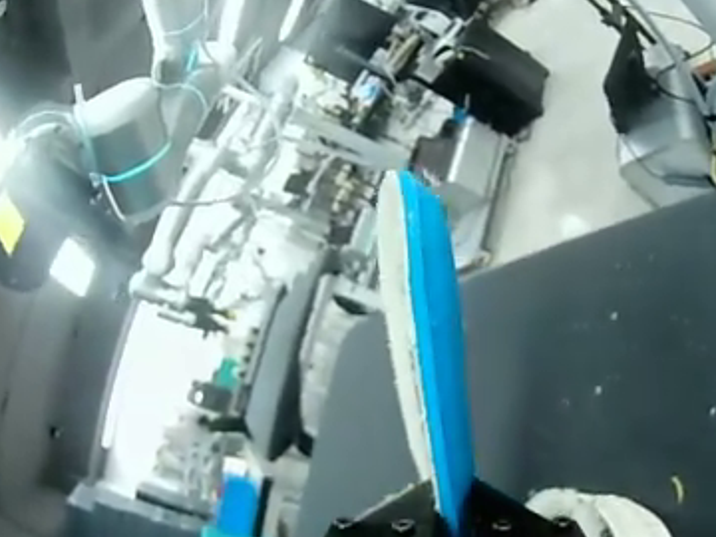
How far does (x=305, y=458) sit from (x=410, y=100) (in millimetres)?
3578

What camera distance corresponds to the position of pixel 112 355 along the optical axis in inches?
179.62

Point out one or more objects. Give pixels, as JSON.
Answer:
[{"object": "insole", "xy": [424, 343]}]

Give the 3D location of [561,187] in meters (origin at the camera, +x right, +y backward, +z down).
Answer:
(0.790, -1.518, -0.345)

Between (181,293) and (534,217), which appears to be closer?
(181,293)

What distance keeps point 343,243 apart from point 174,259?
2.111 meters

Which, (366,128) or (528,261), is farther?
(366,128)

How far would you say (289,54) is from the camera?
5364 millimetres

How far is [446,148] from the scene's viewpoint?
1.943m

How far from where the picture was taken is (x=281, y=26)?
5.061 metres

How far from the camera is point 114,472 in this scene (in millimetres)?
4238

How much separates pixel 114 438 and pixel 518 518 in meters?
5.691

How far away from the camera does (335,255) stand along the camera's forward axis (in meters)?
1.409

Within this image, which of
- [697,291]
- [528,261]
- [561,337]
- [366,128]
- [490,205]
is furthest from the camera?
[366,128]

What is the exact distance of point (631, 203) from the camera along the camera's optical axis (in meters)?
1.109

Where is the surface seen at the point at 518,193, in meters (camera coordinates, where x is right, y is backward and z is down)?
(0.720, -1.826, -0.361)

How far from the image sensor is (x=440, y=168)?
6.295 ft

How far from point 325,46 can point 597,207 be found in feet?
5.434
